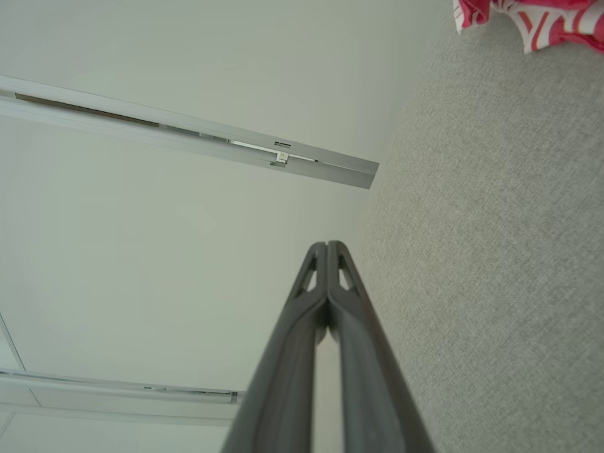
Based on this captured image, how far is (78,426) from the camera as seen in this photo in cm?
115.8

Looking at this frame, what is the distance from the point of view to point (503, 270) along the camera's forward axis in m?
0.164

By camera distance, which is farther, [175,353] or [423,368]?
[175,353]

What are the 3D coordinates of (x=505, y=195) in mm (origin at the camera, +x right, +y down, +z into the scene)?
(115, -18, 170)

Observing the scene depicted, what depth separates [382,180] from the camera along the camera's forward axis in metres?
0.339

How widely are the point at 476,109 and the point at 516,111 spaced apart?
0.037 meters

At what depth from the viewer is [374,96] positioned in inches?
25.99

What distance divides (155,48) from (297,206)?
45.4 centimetres

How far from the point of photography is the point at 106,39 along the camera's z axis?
596 mm

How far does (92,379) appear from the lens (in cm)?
118.6

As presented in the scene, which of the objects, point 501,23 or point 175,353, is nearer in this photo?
point 501,23

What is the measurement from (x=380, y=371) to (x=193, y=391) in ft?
4.642

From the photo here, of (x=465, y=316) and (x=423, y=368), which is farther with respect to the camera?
(x=423, y=368)

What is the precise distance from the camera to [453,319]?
0.193m

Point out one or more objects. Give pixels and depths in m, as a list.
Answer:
- garment (555, 18): 0.152 m

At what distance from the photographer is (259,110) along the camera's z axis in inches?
26.48

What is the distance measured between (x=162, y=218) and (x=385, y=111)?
2.010 ft

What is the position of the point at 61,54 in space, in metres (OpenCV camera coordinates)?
(-0.476, -0.340, 0.609)
